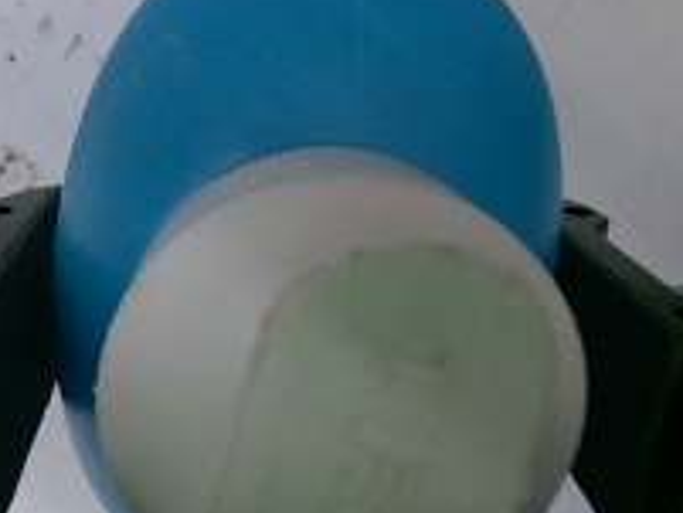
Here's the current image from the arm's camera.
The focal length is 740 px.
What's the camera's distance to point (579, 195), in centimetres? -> Point (579, 195) sits about 25.1 centimetres away.
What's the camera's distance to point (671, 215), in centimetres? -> Point (671, 215) sits about 25.7 centimetres away.
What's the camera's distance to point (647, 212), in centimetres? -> Point (647, 212) sits about 25.6 centimetres away.
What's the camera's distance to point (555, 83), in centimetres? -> Point (555, 83) sits about 23.9 centimetres away.
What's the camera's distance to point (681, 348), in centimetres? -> Point (681, 348) sits about 8.0 centimetres away.
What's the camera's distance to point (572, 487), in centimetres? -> Point (572, 487) sits about 28.2 centimetres away.
